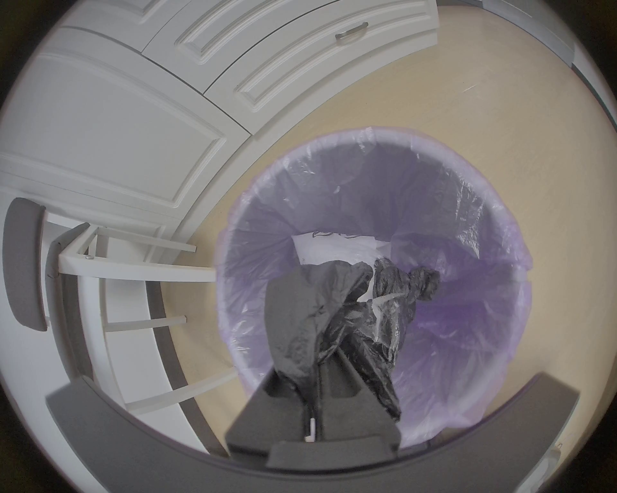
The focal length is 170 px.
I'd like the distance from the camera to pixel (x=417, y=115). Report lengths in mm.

The camera is 286 millimetres from pixel (x=417, y=115).

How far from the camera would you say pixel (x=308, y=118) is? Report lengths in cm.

It's 43.3 centimetres away.

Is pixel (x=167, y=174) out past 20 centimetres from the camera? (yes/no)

Yes

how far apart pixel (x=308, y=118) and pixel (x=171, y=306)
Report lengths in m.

Estimated: 1.041 metres.

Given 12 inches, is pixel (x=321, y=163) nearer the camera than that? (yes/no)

Yes

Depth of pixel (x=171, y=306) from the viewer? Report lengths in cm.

Looks like 69.1 centimetres.

